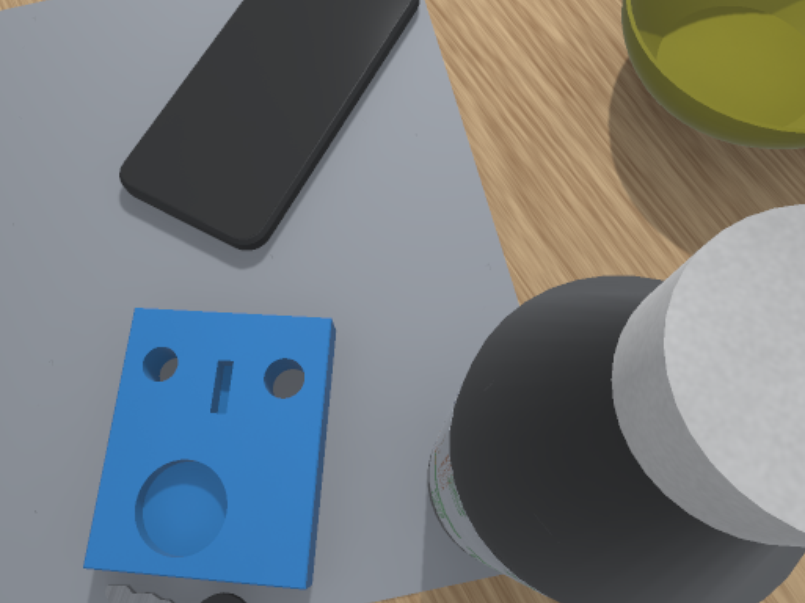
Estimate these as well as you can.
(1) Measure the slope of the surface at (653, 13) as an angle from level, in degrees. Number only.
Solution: 43
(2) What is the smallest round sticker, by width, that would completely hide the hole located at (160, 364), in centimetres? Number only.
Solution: 1.3
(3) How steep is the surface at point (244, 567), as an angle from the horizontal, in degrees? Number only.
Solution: 0
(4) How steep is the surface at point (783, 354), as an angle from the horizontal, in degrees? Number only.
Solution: 0
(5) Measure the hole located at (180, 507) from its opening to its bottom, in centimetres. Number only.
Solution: 0.6
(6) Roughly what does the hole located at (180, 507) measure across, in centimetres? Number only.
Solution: 3.0
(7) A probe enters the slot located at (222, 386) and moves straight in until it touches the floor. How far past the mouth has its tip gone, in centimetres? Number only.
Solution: 0.8
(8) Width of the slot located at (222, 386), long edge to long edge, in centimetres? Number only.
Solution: 0.6
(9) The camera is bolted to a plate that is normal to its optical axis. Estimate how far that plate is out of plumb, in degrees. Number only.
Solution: 69
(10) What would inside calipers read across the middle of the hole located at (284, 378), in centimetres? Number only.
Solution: 1.4
